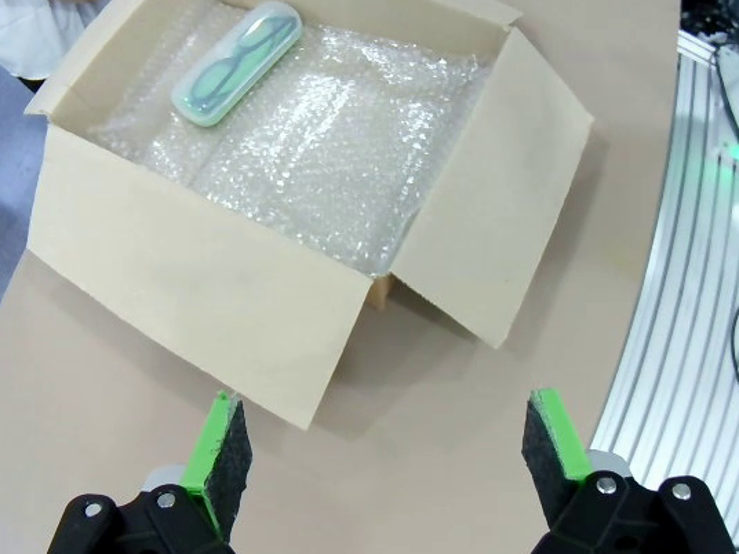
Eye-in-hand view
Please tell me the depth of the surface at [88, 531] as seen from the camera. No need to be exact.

3 in

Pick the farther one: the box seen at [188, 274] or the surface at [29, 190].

the surface at [29, 190]

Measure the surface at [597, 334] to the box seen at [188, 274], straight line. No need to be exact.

14 in

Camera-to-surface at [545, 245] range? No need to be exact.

15 in

